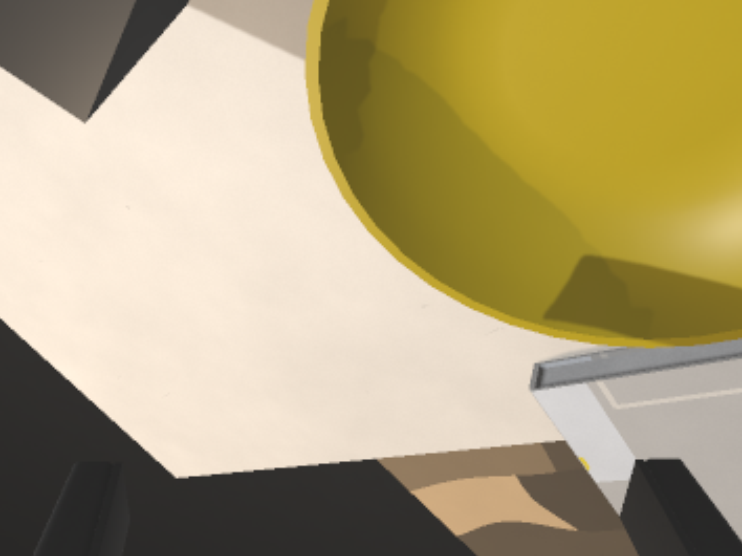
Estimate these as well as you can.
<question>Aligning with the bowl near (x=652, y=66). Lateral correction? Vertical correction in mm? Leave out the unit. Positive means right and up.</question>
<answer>[62, 56]</answer>
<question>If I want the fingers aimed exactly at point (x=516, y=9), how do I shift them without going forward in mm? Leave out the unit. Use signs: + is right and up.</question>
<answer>[33, 66]</answer>
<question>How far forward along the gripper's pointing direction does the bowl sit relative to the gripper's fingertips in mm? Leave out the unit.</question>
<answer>67</answer>
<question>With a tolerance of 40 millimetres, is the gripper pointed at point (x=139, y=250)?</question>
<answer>No.</answer>
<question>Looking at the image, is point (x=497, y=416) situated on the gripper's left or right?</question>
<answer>right</answer>
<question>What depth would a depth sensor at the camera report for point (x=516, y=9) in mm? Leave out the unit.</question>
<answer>172</answer>
